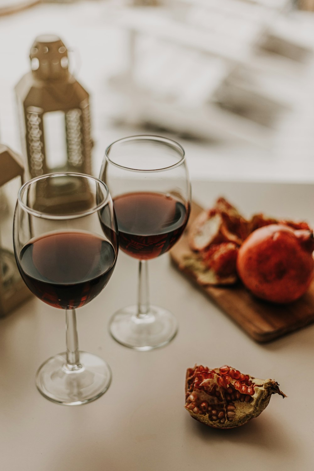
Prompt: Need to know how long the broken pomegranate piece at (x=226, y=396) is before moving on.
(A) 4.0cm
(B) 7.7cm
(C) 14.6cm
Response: B

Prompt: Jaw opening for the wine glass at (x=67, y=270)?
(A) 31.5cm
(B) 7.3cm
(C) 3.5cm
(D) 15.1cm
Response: B

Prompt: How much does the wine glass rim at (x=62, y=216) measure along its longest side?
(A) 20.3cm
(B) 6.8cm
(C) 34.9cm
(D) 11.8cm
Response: B

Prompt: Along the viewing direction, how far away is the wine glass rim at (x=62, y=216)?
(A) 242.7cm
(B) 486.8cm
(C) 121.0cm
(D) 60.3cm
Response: D

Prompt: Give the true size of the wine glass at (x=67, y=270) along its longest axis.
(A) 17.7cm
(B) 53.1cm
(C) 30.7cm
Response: A

